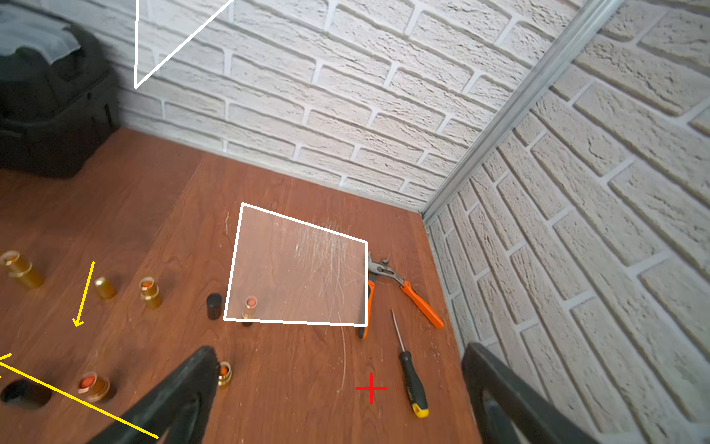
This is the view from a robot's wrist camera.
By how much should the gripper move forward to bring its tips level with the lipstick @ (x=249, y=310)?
Close to 20.4 centimetres.
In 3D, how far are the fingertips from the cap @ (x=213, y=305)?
roughly 32.3 centimetres
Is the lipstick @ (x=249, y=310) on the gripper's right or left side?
From what I can see, left.
